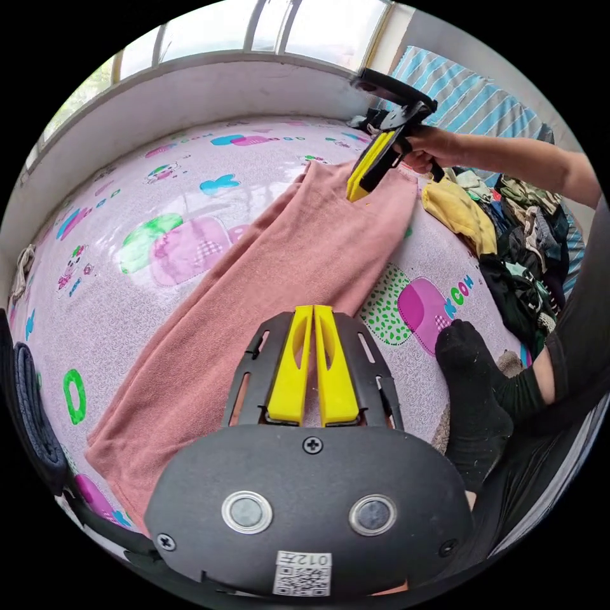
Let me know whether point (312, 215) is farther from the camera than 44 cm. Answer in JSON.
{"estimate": false}
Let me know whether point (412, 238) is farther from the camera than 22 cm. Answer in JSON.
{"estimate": true}
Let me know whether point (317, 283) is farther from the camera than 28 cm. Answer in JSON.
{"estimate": false}
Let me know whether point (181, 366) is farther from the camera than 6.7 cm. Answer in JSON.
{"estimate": true}
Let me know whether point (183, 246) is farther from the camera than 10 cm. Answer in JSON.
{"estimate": true}
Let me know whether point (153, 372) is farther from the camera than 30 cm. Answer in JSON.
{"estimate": false}
